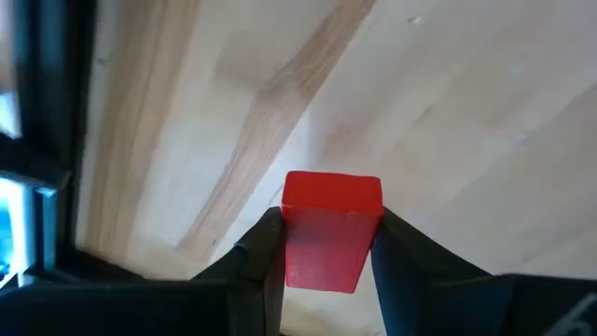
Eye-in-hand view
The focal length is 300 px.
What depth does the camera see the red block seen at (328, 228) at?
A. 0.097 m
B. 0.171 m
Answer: A.
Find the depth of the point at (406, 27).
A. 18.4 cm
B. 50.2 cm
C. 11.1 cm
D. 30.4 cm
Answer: C.
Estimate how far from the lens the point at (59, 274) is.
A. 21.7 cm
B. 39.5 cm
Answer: A.
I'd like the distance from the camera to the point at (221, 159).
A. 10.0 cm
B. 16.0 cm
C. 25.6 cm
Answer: B.
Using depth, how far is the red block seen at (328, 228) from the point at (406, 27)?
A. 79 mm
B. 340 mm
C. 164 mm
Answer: A.
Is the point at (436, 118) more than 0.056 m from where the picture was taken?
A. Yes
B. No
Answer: A.
